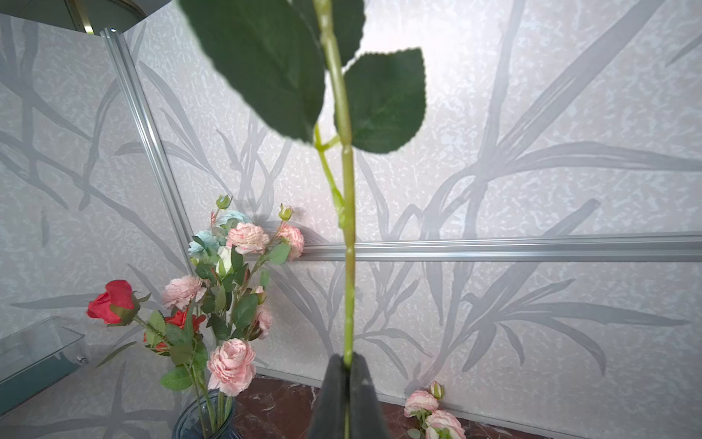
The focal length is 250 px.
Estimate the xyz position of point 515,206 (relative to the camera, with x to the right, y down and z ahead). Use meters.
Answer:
(0.283, -0.020, 0.447)

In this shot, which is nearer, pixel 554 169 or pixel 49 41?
pixel 554 169

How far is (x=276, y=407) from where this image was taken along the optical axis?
0.673 meters

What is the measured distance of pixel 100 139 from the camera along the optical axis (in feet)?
1.928

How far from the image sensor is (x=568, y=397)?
513mm

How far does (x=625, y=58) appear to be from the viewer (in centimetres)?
34.9

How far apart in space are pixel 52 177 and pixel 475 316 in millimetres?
923

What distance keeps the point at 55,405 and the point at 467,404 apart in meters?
0.880

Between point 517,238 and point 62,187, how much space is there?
0.910 m

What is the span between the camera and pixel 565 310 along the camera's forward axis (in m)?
0.472

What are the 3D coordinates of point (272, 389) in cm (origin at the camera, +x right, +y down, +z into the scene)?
(-22.8, 46.0, 73.0)

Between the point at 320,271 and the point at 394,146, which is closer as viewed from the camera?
the point at 394,146

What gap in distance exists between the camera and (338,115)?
82 millimetres

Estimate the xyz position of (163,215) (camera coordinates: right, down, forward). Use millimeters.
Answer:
(-533, -11, 708)

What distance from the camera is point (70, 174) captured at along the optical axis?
1.763 ft

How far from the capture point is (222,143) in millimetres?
618

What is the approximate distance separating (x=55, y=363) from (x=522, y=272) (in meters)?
0.884

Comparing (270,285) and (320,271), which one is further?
(270,285)

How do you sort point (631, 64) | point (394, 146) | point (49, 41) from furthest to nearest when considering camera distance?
point (49, 41), point (631, 64), point (394, 146)

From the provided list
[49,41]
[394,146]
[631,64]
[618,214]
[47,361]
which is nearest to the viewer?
[394,146]

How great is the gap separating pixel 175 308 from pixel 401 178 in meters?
0.485

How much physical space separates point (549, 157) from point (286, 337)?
0.742 meters

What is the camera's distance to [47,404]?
488 millimetres
